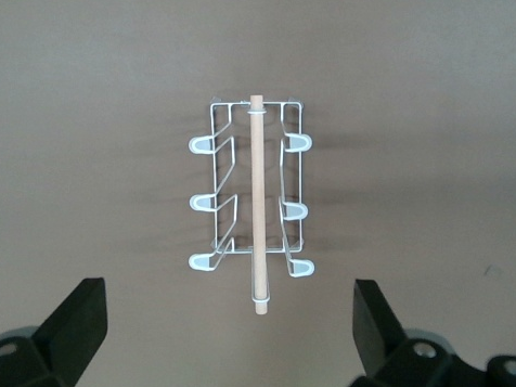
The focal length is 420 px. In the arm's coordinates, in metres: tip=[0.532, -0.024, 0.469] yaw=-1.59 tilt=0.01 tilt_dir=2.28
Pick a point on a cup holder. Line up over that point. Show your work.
Cup holder: at (254, 206)
Going straight down, the gripper lands at: (251, 158)
Offset right in the image ≈ 0.006 m
Offset up in the image ≈ -0.033 m
Image right, in the arm's axes = (cos(yaw), sin(yaw)) = (cos(-1.59), sin(-1.59)) = (-0.019, -1.000)
Image up, in the arm's axes = (-sin(yaw), cos(yaw)) = (1.000, -0.019)
Move = offset right * image right + offset up * image up = 0.006 * (-0.019, -1.000) + (-0.033) * (1.000, -0.019) = (-0.033, -0.005) m
Goal = tip + move = (0.532, -0.024) + (-0.033, -0.005) = (0.499, -0.029) m
Length of the move = sqrt((-0.033)^2 + (-0.005)^2) = 0.033 m
Lined up to begin with (within 0.02 m)? 0.033 >= 0.02, so no
